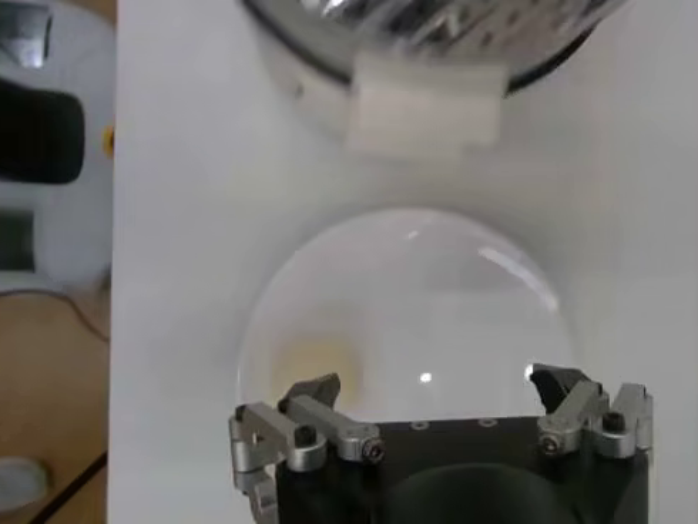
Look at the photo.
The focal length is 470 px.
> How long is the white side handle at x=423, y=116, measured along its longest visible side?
9.2 cm
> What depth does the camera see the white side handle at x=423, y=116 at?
27.8 cm
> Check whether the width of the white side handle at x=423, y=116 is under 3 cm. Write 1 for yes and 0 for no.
0
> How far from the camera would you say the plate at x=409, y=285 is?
46.4 cm
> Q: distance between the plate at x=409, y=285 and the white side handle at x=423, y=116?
21.4 cm
